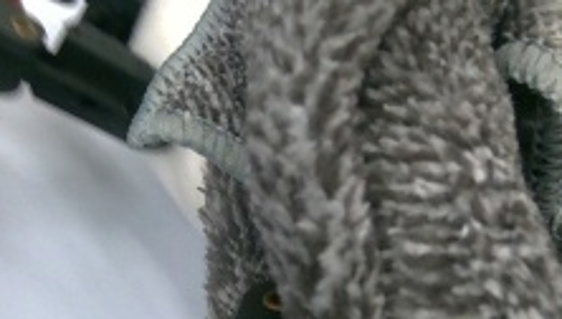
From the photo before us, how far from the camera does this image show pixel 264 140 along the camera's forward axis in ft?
0.22

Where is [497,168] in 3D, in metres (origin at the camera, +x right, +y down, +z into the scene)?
(0.026, 0.001, 0.064)

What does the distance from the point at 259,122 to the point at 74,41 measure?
0.10 meters

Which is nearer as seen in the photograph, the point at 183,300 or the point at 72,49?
the point at 72,49

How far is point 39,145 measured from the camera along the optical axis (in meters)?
0.24

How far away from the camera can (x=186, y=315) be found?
19.3cm

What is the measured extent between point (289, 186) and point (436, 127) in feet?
0.06

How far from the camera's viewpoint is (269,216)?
6.6 centimetres

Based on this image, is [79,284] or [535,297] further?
[79,284]

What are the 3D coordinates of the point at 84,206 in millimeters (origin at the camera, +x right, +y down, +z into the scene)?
(-73, 18, 220)

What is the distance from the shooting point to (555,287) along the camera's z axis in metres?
0.06

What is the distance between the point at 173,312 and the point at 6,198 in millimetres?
81

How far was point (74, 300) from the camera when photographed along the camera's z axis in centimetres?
19.8

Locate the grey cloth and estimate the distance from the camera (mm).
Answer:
(416,165), 63 mm

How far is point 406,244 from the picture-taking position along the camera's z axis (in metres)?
0.06

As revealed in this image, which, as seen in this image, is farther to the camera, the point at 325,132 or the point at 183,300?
the point at 183,300

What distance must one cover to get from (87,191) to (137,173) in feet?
0.06

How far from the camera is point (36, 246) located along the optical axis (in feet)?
0.69
